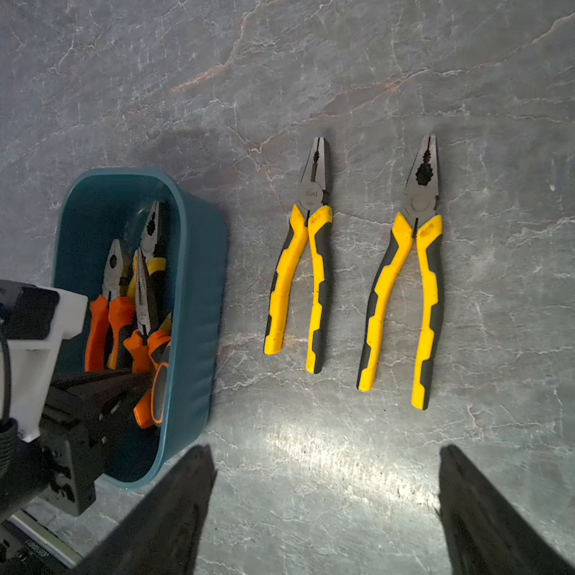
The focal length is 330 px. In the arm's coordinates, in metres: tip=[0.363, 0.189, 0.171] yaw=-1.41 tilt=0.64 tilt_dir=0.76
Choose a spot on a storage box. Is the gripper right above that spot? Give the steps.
Storage box: pixel (200, 282)
Going straight down, the gripper lands at: (406, 366)
Offset right in the image ≈ -0.162 m
Offset up in the image ≈ 0.059 m
Image right, in the arm's axes = (cos(yaw), sin(yaw)) = (cos(-1.41), sin(-1.41)) = (0.160, -0.987)
Image up, in the arm's axes = (-sin(yaw), cos(yaw)) = (0.987, 0.160)
Move = offset right × image right + offset up × image up = -0.162 × (0.160, -0.987) + 0.059 × (0.987, 0.160) = (0.032, 0.169) m
Target = tip + move = (0.363, 0.189) + (0.032, 0.169) = (0.395, 0.358) m
Distance to move = √(0.032² + 0.169²) = 0.172 m
Lined up (within 0.02 m)? 0.172 ≥ 0.02, so no
